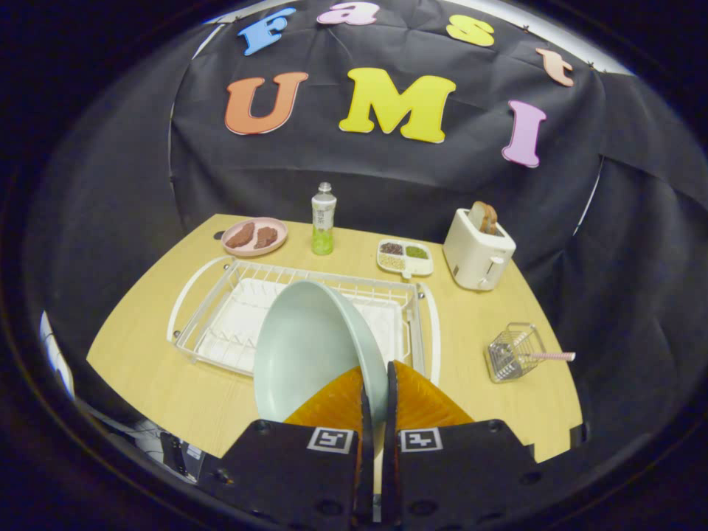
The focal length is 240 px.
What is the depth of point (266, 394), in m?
0.20
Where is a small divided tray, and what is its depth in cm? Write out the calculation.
Location: (405, 257)
Edges: (377, 255), (433, 262)
Span in the image = √((433 − 377)² + (262 − 255)²) = 56 px
True span ≈ 16.1 cm
Distance from the camera = focal length × true span ÷ span in the image = 240 × 16.1 ÷ 56 = 69.0 cm
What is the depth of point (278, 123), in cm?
58.7
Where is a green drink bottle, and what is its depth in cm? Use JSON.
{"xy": [323, 219], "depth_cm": 56.7}
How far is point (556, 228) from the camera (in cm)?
79.3
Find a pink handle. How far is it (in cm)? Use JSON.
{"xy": [555, 356], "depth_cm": 27.7}
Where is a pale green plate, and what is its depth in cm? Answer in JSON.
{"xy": [306, 346], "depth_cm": 22.0}
